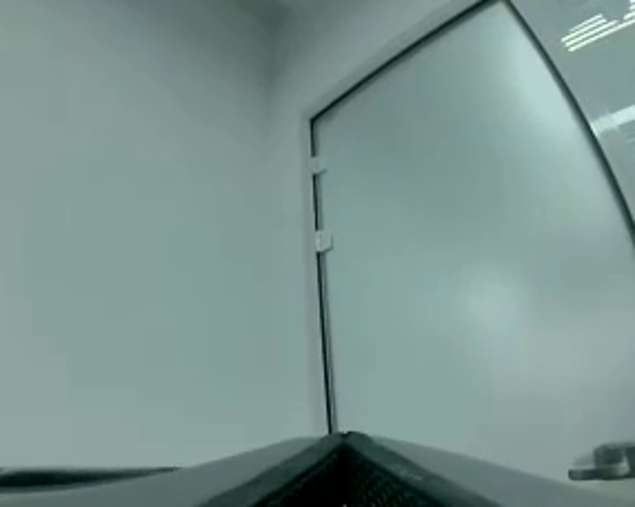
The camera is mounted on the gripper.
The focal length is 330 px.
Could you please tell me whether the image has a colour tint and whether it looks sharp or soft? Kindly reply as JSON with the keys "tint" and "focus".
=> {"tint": "greenish", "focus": "soft"}
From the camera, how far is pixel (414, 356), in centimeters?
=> Around 85.9 centimeters
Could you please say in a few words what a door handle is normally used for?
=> Opening and closing a door.
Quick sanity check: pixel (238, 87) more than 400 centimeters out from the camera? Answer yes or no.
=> No
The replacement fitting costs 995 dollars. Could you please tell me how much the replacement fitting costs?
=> The replacement fitting costs 995 dollars.
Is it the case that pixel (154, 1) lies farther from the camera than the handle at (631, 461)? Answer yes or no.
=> Yes
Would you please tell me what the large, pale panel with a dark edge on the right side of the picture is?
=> It is a door.
